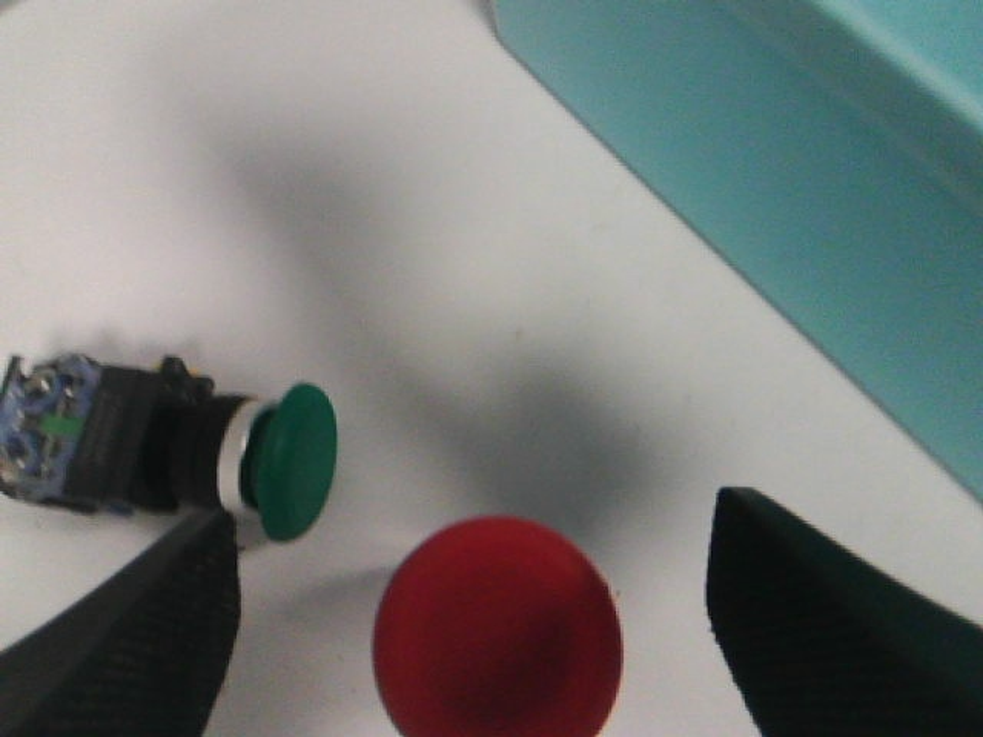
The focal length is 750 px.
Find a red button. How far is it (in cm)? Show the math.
Location: (496, 644)
Endpoints: (375, 627), (618, 627)
Span in the image = 618 - 375 = 243 px
Physical span ~ 3.9 cm
Distance from the camera = focal length * physical span / span in the image = 750 * 3.9 / 243 = 12.0 cm
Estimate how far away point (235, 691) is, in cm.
18.8
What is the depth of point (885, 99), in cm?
12.4
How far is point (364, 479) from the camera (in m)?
0.204
